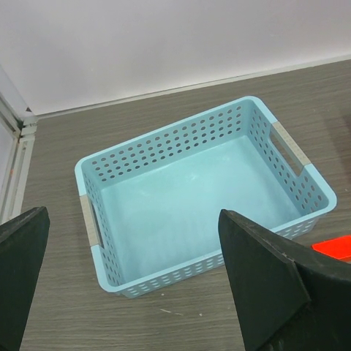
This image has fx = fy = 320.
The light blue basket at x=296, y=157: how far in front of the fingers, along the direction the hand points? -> Around 196 mm forward.
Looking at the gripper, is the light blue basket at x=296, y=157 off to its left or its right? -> Should be right.
